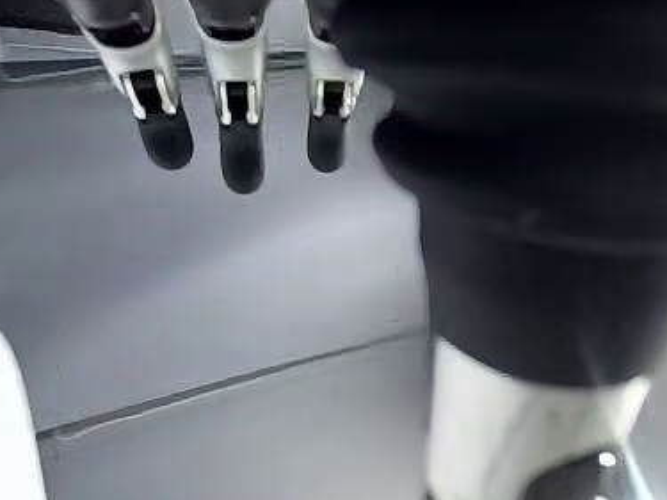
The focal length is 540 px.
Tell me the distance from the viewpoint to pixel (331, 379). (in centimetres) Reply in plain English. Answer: Seen from the camera, pixel (331, 379) lies at a depth of 150.8 cm.
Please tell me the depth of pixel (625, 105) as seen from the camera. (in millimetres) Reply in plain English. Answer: In camera coordinates, pixel (625, 105) has a depth of 55 mm.
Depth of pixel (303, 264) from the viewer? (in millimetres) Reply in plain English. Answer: The estimated depth of pixel (303, 264) from the camera is 1469 mm.
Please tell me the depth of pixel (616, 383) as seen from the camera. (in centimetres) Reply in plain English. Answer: Seen from the camera, pixel (616, 383) lies at a depth of 8.4 cm.
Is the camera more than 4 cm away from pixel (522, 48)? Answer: Yes
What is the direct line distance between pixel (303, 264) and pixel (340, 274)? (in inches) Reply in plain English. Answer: The actual distance between pixel (303, 264) and pixel (340, 274) is close to 4.5 in.
